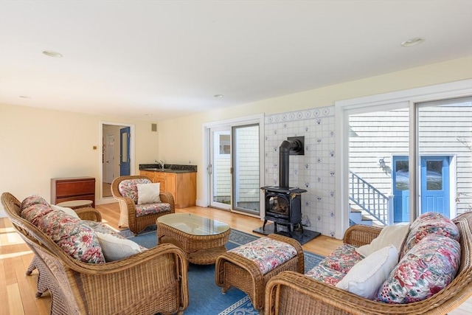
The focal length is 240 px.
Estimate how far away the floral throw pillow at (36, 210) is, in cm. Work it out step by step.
Edges: (22, 218), (44, 199)
True size ≈ 21.0 cm
Size in pixels = sqrt((44 - 22)^2 + (218 - 199)^2) = 29 px
Depth = focal length * true size / size in pixels = 240 * 21.0 / 29 = 173.8 cm
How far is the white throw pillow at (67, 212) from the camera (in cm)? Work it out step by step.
Edges: (50, 204), (78, 216)
True size ≈ 30.8 cm
Size in pixels = sqrt((78 - 50)^2 + (216 - 204)^2) = 30 px
Depth = focal length * true size / size in pixels = 240 * 30.8 / 30 = 246.4 cm
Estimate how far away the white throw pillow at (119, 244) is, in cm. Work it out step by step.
Edges: (100, 246), (141, 246)
True size ≈ 27.4 cm
Size in pixels = 141 - 100 = 41 px
Depth = focal length * true size / size in pixels = 240 * 27.4 / 41 = 160.4 cm
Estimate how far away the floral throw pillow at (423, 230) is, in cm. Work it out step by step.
Edges: (400, 251), (459, 233)
True size ≈ 37.9 cm
Size in pixels = sqrt((459 - 400)^2 + (251 - 233)^2) = 62 px
Depth = focal length * true size / size in pixels = 240 * 37.9 / 62 = 146.7 cm
